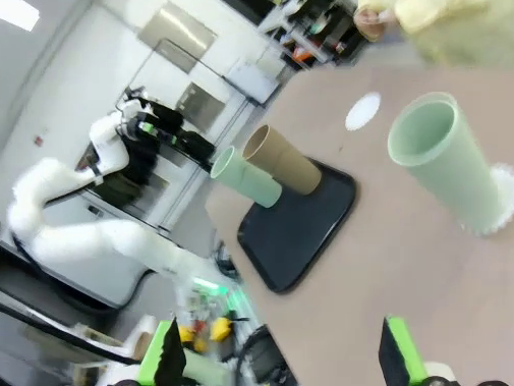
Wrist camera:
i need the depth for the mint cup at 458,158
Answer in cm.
32.2 cm
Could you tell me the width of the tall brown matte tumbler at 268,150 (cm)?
7.1 cm
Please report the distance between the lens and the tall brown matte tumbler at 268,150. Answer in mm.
686 mm
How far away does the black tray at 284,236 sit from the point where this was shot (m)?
0.766 m
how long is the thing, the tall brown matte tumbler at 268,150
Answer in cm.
17.2 cm
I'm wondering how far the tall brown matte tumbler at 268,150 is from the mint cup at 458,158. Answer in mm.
417 mm
